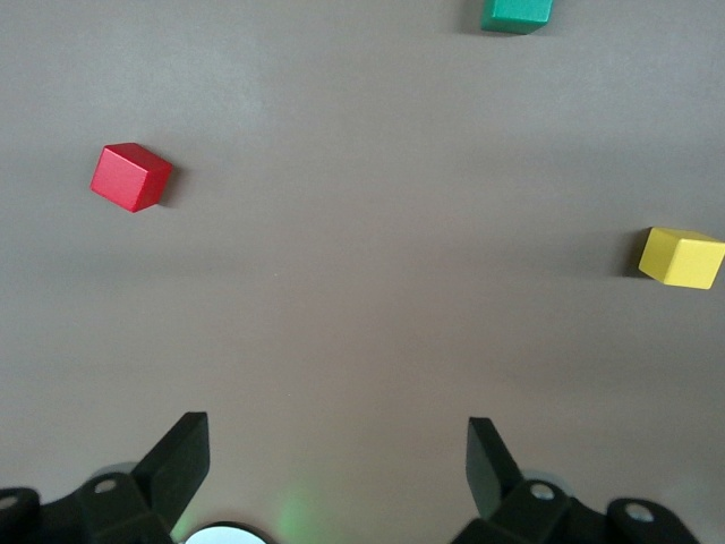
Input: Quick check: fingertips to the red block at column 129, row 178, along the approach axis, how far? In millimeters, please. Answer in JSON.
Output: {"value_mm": 277}
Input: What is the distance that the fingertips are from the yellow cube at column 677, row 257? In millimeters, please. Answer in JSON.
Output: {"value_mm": 428}
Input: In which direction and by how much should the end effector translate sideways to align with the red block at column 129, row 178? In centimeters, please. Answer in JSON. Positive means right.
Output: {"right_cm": -22.2}
